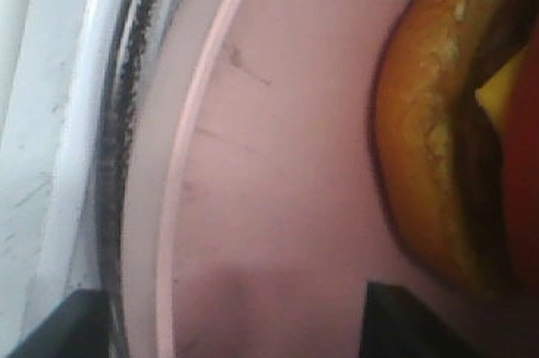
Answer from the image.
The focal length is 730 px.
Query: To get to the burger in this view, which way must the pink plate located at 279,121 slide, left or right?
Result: Right.
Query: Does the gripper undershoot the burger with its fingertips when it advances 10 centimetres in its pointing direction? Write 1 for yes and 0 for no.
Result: 0
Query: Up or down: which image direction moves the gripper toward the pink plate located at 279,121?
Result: Up.
